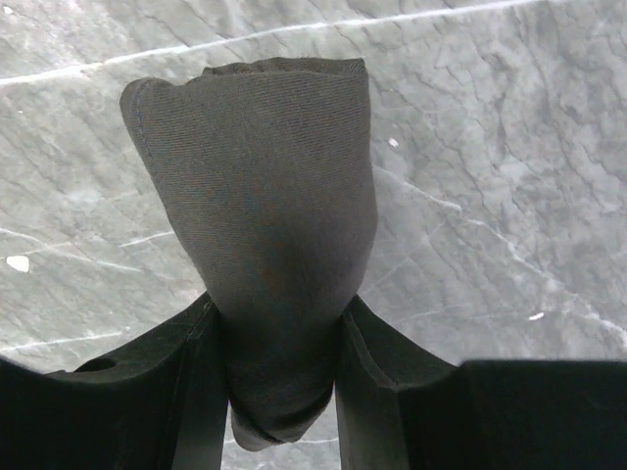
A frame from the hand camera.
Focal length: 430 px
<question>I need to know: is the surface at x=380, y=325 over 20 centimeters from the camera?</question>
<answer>no</answer>
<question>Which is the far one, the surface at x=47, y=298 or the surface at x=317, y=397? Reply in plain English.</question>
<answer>Between the surface at x=47, y=298 and the surface at x=317, y=397, the more distant from the lens is the surface at x=47, y=298.</answer>
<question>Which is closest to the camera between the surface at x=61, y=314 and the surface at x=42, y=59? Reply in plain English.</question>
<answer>Depth-wise, of the surface at x=61, y=314 and the surface at x=42, y=59, the nearer is the surface at x=42, y=59.</answer>
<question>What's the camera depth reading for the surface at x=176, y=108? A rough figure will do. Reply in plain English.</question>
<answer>In camera coordinates, the surface at x=176, y=108 has a depth of 8 centimeters.</answer>
